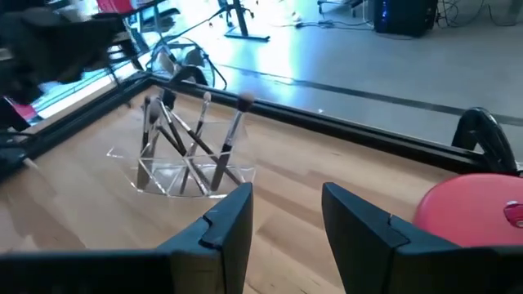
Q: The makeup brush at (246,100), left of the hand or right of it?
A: left
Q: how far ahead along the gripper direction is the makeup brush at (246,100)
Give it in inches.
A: 8.5 in
